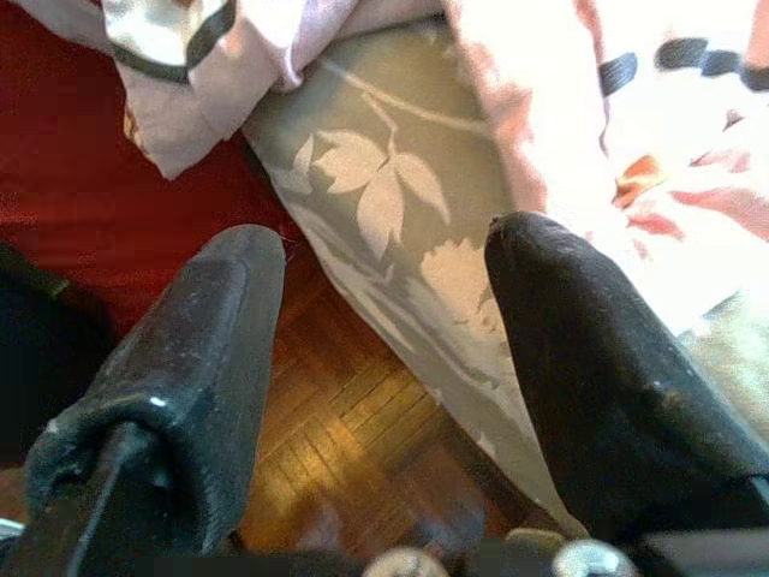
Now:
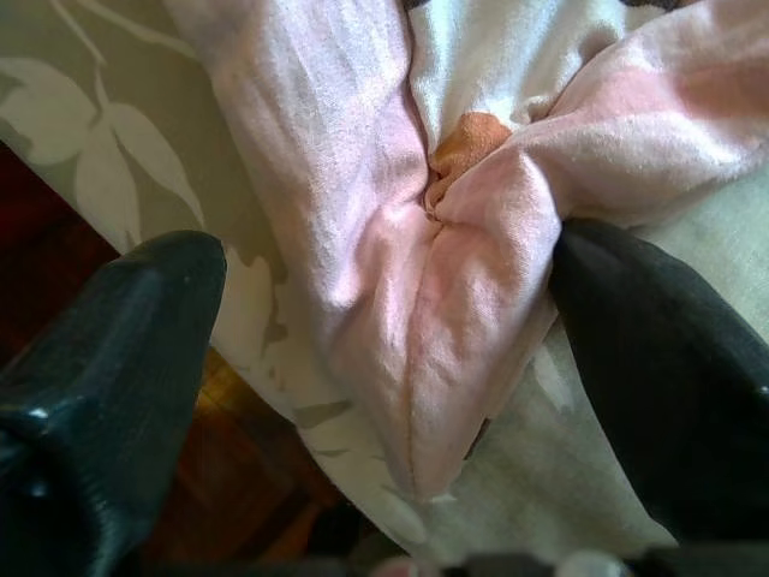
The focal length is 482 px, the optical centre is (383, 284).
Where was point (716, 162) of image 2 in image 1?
out of view
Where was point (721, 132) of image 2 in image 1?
out of view
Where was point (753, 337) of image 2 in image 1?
on the gripper
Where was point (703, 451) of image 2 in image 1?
on the gripper
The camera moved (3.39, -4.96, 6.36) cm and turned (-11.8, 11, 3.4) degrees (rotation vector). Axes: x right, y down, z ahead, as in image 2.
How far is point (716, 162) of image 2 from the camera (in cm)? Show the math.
In image 1: out of view, so can't triangulate
Depth ≈ 8.2 cm
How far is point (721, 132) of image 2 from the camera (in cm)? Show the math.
In image 1: out of view, so can't triangulate
Depth ≈ 8.1 cm
